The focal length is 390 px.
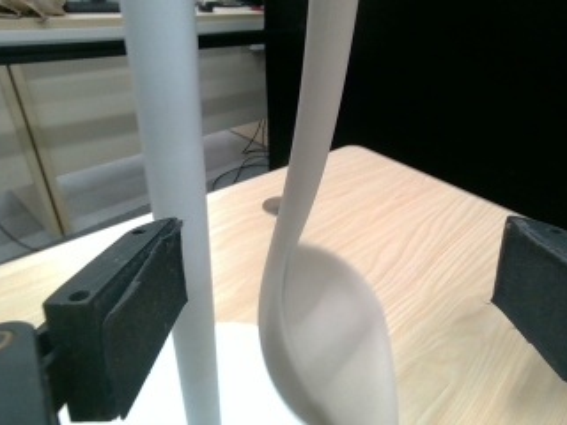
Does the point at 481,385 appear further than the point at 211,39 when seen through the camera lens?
No

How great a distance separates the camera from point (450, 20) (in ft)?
3.280

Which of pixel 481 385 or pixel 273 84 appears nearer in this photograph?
pixel 481 385

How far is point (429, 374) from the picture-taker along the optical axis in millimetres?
306

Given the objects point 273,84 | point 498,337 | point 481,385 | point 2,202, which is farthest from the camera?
point 2,202

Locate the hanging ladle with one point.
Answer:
(330, 346)

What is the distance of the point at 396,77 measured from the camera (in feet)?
3.868

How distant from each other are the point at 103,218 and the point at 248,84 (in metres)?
0.801

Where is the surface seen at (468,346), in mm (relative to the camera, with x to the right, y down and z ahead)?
(164, 118, 330)

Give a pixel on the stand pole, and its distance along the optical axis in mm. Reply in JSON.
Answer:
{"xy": [169, 177], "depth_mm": 119}

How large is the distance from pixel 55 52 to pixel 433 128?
3.245 feet

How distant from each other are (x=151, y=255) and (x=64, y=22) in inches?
50.92

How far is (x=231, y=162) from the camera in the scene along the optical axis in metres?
1.948

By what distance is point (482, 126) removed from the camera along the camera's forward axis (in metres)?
1.038

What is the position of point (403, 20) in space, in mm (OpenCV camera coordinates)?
(349, -559, 1097)

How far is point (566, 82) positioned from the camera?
0.862 meters

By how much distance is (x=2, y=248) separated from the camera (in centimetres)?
128.7

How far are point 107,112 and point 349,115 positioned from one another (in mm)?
825

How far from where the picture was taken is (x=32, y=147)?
114.4cm
